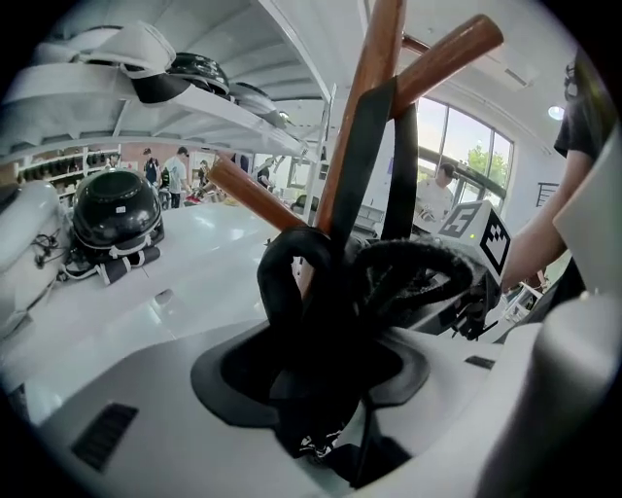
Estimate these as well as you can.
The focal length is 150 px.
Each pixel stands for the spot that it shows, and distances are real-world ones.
The segment joining pixel 381,189 and pixel 278,214 has a length of 4.835 metres.
The camera is separated from pixel 223,167 by 0.076 metres.
Pixel 278,214 sits 0.112 metres from the camera.
Comparing how far pixel 174,253 and pixel 216,147 are from the camera, the farther is pixel 216,147.
From where the picture was taken, pixel 381,189 is about 4.051 metres away.
